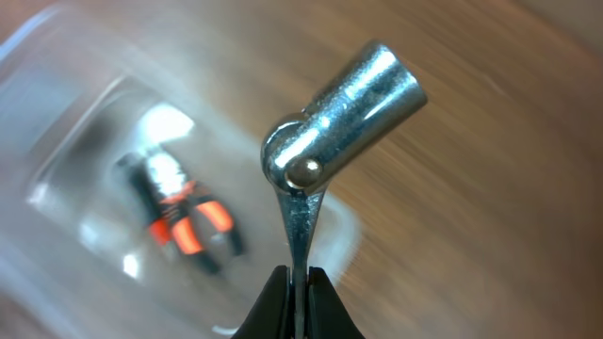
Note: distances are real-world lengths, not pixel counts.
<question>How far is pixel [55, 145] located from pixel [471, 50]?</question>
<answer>approx 481 mm</answer>
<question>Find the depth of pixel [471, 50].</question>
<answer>353 mm from the camera.</answer>
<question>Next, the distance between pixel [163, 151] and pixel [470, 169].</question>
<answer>Looks like 333 mm.</answer>
